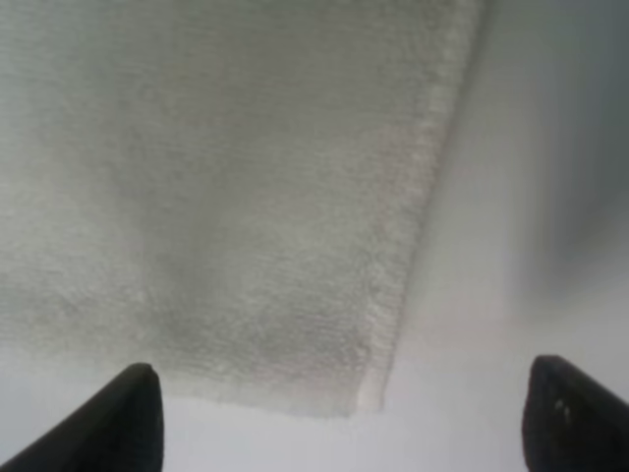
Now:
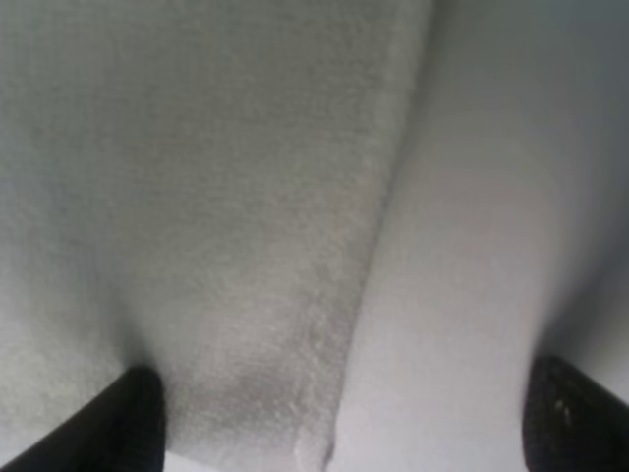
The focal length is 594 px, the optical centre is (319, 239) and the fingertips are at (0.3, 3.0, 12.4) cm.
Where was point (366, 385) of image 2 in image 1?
[423, 328]
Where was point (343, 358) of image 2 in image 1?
[403, 303]
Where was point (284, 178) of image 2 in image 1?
[352, 153]
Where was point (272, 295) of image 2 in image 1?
[334, 252]
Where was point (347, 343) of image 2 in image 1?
[406, 291]
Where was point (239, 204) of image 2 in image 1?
[313, 173]
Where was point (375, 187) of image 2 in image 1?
[428, 160]
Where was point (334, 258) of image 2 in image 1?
[391, 221]
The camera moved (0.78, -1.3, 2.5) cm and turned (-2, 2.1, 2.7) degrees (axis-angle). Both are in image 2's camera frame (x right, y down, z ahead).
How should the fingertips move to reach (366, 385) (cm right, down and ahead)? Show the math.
In image 1: (423, 328)
Lens distortion: small
Without the rotation = (423, 328) rotated by (2, -2.1, -2.7) degrees = (404, 302)
Disparity in y = 302 − 385 = -83 px
Pixels from centre = 302 − 239 = 63 px
Depth = (focal length × move down − pixels from centre × move ahead) ÷ disparity = (594 × (-1.3) − 63 × 2.5) ÷ (-83) = (-772.2 − 157.5) ÷ (-83) = -929.7 ÷ (-83) = 11.2 cm
Right of the camera = (x − centre x) × depth ÷ focal length = (366 − 319) × 11.2 ÷ 594 = 0.9 cm
Down from the camera = (y − centre y) × depth ÷ focal length = (385 − 239) × 11.2 ÷ 594 = 2.8 cm
From the fingertips = (right, down, depth) − fingertips = (0.9, 2.8, 11.2) − (0.3, 3.0, 12.4) = (0.6, -0.2, -1.2) cm
Would closing now pinch that exact spot? yes
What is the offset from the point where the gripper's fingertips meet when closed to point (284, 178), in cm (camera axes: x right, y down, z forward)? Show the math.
In image 1: (352, 153)
Lens distortion: small
Without the rotation = (352, 153) rotated by (2, -2.1, -2.7) degrees = (326, 131)
Disparity in y = 131 − 178 = -47 px
Pixels from centre = 131 − 239 = -108 px
Depth = (focal length × move down − pixels from centre × move ahead) ÷ disparity = (594 × (-1.3) − (-108) × 2.5) ÷ (-47) = (-772.2 − (-270)) ÷ (-47) = -502.2 ÷ (-47) = 10.7 cm
Right of the camera = (x − centre x) × depth ÷ focal length = (284 − 319) × 10.7 ÷ 594 = -0.6 cm
Down from the camera = (y − centre y) × depth ÷ focal length = (178 − 239) × 10.7 ÷ 594 = -1.1 cm
From the fingertips = (right, down, depth) − fingertips = (-0.6, -1.1, 10.7) − (0.3, 3.0, 12.4) = (-0.9, -4.1, -1.7) cm
Would closing now pinch that exact spot? no
